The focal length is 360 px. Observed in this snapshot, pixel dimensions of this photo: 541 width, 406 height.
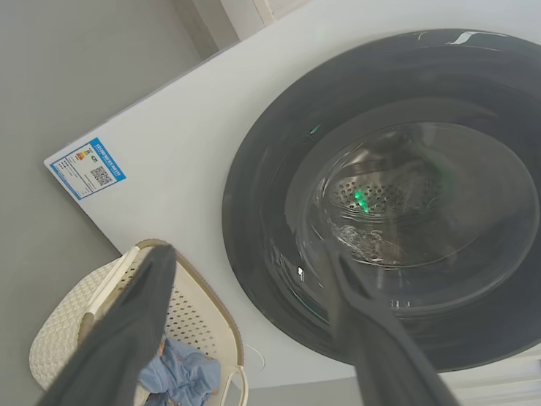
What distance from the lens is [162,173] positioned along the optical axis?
0.481m

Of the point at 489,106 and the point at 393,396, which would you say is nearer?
the point at 393,396

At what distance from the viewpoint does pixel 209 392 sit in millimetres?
529

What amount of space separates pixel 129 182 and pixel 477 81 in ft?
1.418

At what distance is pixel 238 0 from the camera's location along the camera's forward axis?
0.969 meters

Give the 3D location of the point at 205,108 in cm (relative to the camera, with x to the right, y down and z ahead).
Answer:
(-7.7, -11.2, 42.1)

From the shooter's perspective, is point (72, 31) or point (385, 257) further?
point (72, 31)

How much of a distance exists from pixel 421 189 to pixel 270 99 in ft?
0.776

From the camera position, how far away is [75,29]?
26.80 inches

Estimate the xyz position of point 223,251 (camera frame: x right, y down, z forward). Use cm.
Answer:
(-7.1, 7.2, 54.6)

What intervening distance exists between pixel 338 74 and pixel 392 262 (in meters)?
0.322

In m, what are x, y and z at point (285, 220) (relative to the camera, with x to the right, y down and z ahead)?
(0.019, 0.023, 0.479)

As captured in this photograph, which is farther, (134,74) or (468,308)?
(134,74)

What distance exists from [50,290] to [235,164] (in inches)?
12.46

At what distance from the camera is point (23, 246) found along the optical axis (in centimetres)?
47.3

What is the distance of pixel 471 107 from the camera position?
375 millimetres

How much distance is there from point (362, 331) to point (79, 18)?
84.3cm

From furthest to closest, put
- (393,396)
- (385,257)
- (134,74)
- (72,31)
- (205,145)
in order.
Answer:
(134,74)
(72,31)
(385,257)
(205,145)
(393,396)

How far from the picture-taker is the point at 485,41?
319 mm

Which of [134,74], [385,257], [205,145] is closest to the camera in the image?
[205,145]

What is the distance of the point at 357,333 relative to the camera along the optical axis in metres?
0.082

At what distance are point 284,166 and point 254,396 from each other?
63.3 centimetres

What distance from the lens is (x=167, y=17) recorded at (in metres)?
0.998
